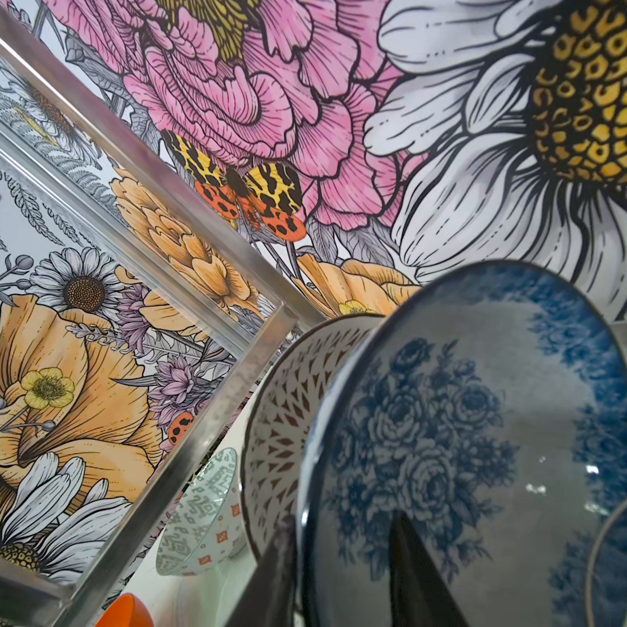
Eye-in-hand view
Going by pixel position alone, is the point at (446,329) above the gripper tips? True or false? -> true
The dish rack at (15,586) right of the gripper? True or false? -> false
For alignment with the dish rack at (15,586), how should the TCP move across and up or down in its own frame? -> 4.7 in left; 1.9 in down
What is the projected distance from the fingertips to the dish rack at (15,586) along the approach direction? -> 0.6 in
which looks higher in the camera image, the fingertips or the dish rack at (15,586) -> the fingertips
